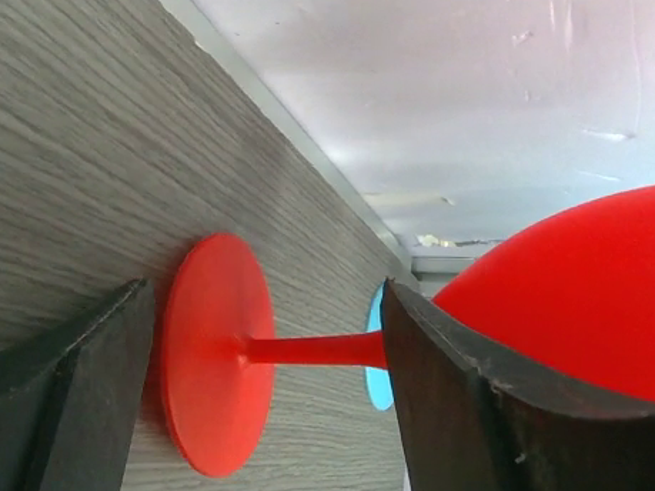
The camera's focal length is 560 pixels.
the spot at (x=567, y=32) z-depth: 196 mm
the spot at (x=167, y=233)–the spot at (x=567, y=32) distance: 150 mm
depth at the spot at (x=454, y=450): 94 mm
